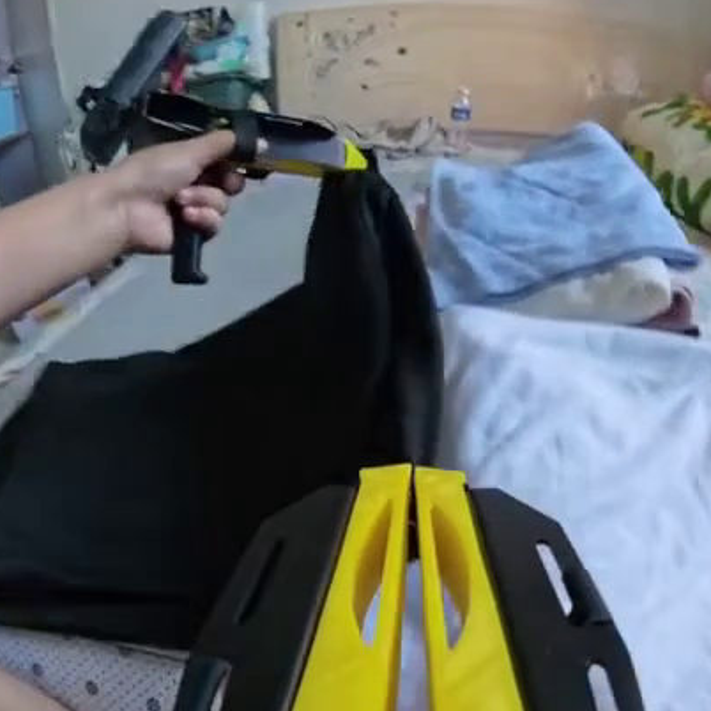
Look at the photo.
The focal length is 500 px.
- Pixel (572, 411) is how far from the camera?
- Roughly 53.3 cm.
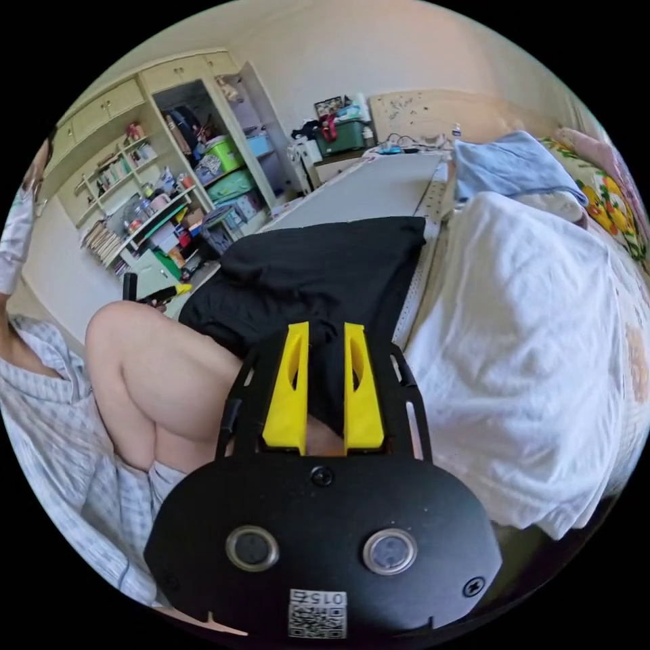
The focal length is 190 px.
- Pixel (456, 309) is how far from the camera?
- Roughly 29.4 cm.
